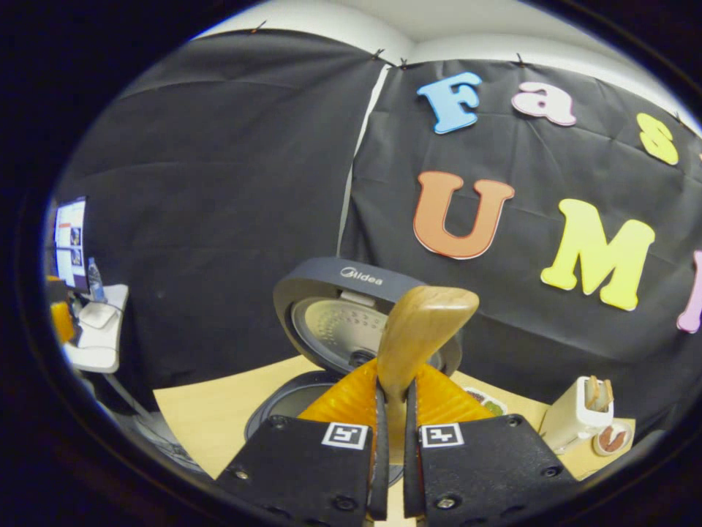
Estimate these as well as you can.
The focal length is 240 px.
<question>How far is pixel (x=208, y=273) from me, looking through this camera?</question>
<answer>95.1 centimetres.</answer>
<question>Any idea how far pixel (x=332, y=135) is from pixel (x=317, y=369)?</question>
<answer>87.6 centimetres.</answer>
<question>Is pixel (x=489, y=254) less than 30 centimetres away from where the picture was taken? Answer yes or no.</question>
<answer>No.</answer>
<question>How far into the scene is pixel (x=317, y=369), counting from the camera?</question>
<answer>60.3 centimetres.</answer>
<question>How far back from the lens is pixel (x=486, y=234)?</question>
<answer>63.0 centimetres.</answer>
